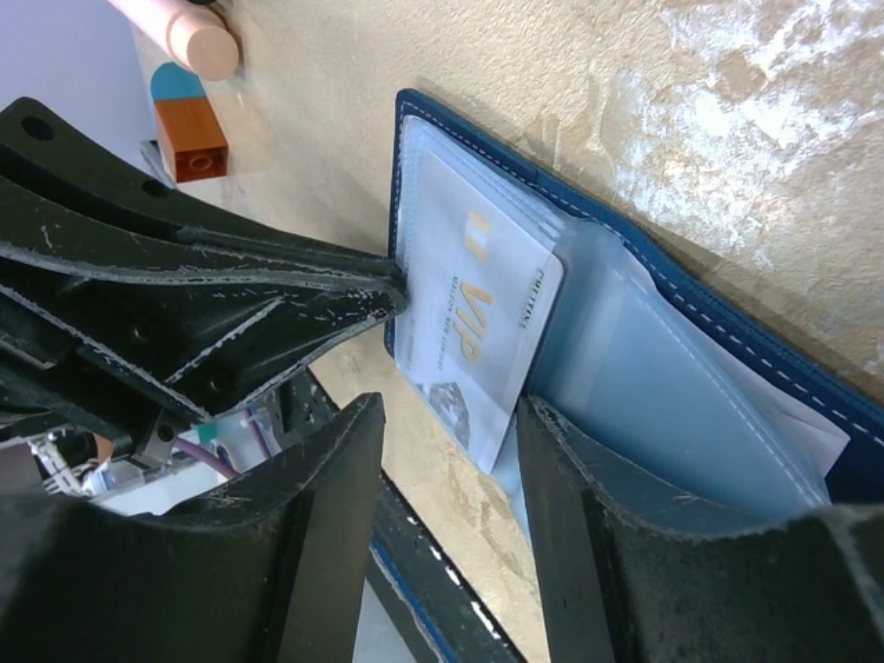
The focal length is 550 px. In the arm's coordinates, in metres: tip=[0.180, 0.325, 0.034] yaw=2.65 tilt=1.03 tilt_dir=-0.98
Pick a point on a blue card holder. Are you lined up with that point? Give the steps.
Blue card holder: pixel (622, 401)
Spot straight below the gripper: (477, 393)
Offset right in the picture: about 0.044 m
Offset up in the picture: about 0.020 m
Picture right, in the arm's axes = (cos(yaw), sin(yaw)) = (cos(2.65), sin(2.65)) = (-0.882, 0.472)
Picture up, in the arm's axes = (-sin(yaw), cos(yaw)) = (-0.472, -0.882)
Move = offset right * picture right + offset up * picture up = 0.044 * (-0.882, 0.472) + 0.020 * (-0.472, -0.882) = (-0.048, 0.003) m
New position = tip + move = (0.180, 0.325) + (-0.048, 0.003) = (0.132, 0.328) m
Length of the move = sqrt((-0.048)^2 + 0.003^2) = 0.048 m
Lined up (within 0.02 m)? 0.048 >= 0.02, so no
